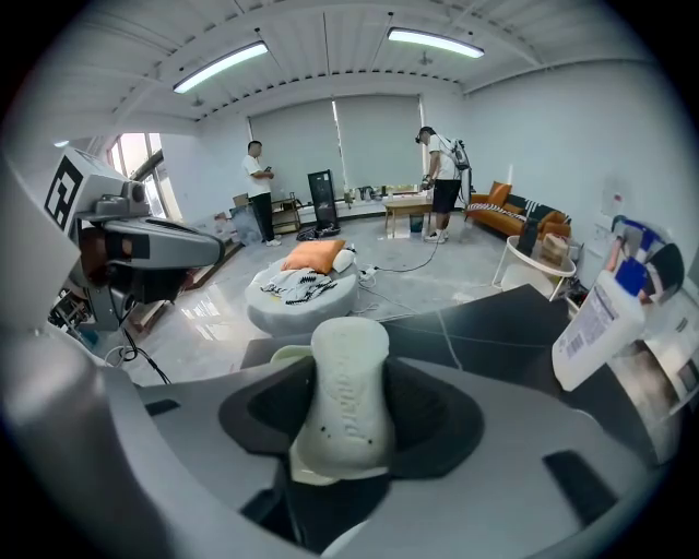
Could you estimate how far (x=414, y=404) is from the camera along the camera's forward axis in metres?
0.06

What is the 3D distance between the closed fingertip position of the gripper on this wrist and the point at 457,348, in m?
0.14

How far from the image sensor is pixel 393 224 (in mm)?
2286

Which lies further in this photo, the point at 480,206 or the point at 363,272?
the point at 480,206

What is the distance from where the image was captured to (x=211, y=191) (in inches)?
106.91

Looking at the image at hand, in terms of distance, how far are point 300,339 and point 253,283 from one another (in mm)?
1333

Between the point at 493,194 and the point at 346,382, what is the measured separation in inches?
140.68

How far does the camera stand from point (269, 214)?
8.669ft

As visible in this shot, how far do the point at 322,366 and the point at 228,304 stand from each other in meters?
1.90

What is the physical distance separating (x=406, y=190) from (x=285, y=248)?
2754mm

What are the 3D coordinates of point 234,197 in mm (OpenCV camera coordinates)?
(-2457, -1688, 2846)

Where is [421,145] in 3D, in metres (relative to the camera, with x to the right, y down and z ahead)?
(1.424, -2.672, 2.674)

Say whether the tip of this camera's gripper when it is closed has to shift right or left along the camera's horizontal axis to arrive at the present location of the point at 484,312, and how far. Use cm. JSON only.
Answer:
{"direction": "right", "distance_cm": 19.1}

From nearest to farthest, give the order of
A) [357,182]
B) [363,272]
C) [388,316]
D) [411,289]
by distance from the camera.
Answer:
[388,316]
[411,289]
[363,272]
[357,182]

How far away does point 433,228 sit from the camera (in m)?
2.45

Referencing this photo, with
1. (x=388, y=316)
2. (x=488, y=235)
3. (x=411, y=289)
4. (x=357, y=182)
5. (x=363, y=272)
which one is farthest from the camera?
(x=357, y=182)

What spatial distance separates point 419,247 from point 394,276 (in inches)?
29.06

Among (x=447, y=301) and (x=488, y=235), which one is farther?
(x=488, y=235)

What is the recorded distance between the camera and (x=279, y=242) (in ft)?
8.74

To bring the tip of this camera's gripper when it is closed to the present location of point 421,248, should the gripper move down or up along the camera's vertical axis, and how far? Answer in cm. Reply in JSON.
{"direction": "up", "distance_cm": 41.3}

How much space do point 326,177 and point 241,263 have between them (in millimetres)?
1904

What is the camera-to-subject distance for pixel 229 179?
2669 mm

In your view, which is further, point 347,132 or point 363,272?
point 347,132

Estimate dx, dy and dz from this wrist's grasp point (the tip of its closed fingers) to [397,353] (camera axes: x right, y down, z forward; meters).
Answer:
(0.057, 0.030, 0.060)

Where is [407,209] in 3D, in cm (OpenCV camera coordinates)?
(81.5, -97.4, 218.9)

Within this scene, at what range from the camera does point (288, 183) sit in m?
2.98

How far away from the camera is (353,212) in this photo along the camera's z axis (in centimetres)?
320.9
